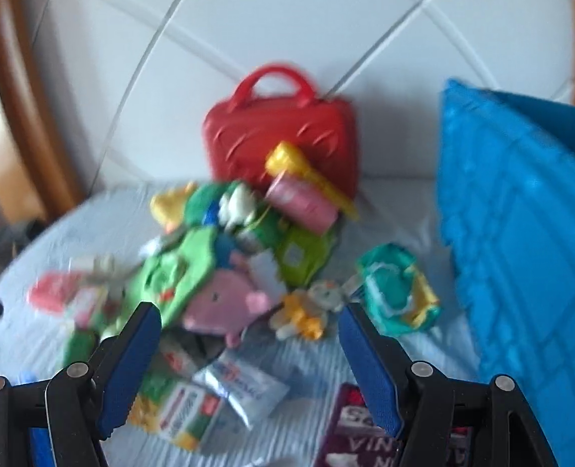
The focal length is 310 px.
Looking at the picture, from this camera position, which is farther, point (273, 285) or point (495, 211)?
point (273, 285)

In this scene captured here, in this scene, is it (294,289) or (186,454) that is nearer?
(186,454)

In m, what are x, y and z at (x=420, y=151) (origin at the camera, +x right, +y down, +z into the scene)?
(0.334, -0.198, 0.696)

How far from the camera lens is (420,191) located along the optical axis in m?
0.68

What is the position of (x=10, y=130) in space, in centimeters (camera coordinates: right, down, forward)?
(-80.8, -30.6, 59.8)

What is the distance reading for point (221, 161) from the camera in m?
0.58

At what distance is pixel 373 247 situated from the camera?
0.54 meters

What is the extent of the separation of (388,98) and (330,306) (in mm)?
485

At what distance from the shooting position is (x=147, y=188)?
0.83 metres

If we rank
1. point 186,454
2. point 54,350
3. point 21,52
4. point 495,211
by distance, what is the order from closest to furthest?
point 495,211, point 186,454, point 54,350, point 21,52

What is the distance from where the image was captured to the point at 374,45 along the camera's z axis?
559mm

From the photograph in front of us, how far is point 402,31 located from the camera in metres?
0.53

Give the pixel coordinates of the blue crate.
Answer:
(557, 243)

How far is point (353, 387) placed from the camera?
1.013 feet

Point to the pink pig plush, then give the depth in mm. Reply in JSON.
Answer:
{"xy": [226, 308], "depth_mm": 389}

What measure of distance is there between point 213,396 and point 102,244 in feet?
1.59

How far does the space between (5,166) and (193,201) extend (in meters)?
0.76

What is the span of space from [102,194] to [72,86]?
0.36 metres

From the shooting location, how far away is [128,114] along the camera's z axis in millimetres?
714
